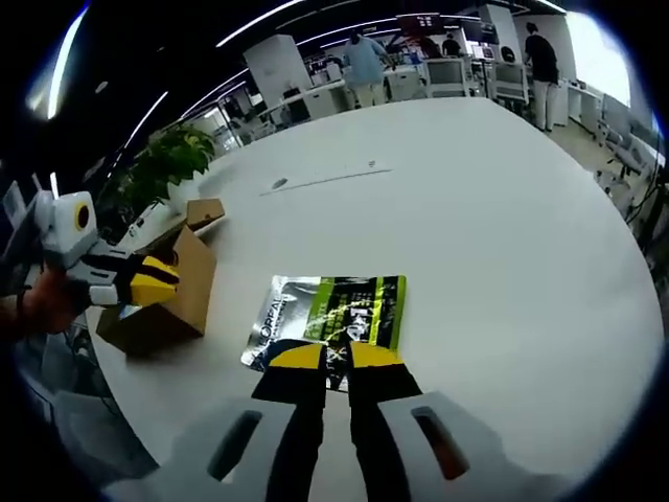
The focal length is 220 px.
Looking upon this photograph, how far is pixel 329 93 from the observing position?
2.42 meters

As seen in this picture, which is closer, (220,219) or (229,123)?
(220,219)

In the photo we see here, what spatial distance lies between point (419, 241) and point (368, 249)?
62 mm

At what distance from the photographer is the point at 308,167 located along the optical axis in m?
0.49

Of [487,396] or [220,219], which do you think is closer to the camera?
[487,396]

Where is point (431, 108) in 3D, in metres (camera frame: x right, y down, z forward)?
(0.323, -0.469, 0.583)

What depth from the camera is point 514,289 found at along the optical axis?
16.2cm

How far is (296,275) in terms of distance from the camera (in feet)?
0.89

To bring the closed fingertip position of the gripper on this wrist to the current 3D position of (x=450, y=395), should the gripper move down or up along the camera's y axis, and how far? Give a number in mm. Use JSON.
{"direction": "down", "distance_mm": 62}

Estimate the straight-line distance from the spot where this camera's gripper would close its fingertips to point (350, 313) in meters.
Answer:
0.08

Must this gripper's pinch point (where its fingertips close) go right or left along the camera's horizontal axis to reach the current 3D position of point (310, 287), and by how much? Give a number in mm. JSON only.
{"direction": "left", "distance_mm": 39}

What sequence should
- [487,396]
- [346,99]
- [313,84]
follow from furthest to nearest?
[313,84], [346,99], [487,396]

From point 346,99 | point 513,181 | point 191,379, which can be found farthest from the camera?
point 346,99

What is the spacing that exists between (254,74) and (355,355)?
5.99 meters

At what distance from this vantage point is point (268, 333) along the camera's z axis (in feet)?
0.73

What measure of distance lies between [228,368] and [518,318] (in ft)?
1.01

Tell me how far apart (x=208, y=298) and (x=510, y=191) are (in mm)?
483

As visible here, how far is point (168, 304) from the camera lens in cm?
20.4

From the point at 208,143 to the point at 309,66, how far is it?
17.568 feet

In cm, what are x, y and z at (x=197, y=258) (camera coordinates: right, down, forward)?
(-21.6, 1.8, 29.6)

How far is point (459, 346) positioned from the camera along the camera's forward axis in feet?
0.50

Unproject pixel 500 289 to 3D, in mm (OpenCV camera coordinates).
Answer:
(162, 41, 170)

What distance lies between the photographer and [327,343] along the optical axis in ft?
0.63

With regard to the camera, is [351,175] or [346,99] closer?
[351,175]

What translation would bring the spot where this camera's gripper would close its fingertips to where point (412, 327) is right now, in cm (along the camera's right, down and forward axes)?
(5.8, 1.7, 5.3)

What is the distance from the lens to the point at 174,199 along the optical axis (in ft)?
1.97

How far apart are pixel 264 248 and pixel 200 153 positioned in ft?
1.73
